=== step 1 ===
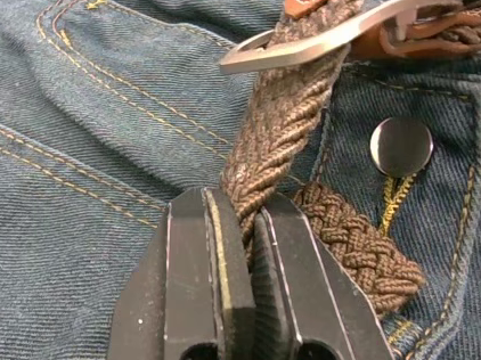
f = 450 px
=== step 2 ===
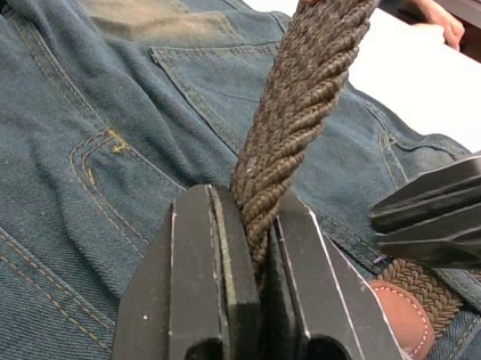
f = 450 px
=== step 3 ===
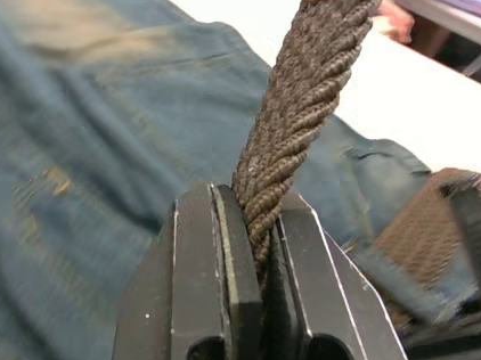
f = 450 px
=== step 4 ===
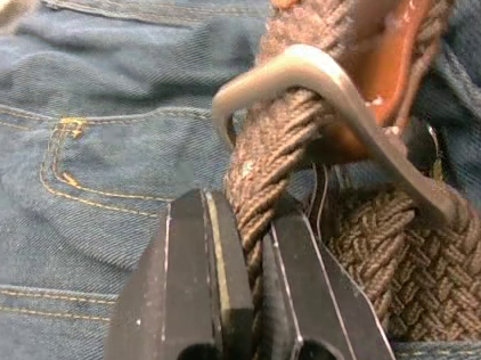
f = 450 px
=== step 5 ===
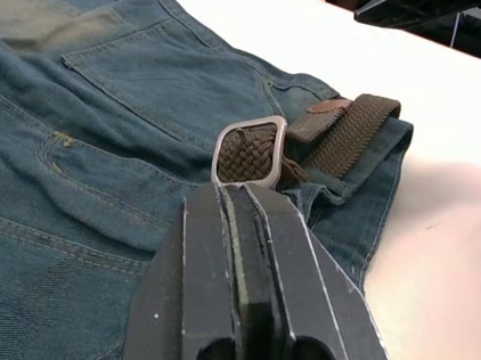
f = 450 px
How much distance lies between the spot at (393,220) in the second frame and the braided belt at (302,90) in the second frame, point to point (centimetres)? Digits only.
7.1
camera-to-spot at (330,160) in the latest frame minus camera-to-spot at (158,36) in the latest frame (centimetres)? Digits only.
-11.8
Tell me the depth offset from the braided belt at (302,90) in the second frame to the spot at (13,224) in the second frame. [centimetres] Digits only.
9.5
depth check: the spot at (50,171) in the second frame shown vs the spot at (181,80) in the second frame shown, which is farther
spot at (181,80) in the second frame shown
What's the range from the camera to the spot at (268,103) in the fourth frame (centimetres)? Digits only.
8.5
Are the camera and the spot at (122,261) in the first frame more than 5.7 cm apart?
yes
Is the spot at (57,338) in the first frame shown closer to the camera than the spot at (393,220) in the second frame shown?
yes
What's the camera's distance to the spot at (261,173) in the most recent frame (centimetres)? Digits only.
24.5
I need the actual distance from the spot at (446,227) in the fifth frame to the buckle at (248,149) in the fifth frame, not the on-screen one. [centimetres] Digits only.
16.9
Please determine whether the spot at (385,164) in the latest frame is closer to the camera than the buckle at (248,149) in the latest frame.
no
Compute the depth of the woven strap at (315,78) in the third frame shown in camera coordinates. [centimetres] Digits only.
7.4
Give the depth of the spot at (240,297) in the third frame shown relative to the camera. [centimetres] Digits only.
6.3
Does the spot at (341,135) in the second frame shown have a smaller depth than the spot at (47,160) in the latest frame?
no
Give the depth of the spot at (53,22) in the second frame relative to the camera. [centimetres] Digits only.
26.9
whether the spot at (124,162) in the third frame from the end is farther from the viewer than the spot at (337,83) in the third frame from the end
yes
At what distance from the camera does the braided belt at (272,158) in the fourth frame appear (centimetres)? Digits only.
7.7
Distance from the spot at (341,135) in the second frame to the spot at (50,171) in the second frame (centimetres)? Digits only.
19.5
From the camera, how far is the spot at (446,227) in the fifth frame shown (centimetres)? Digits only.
32.9
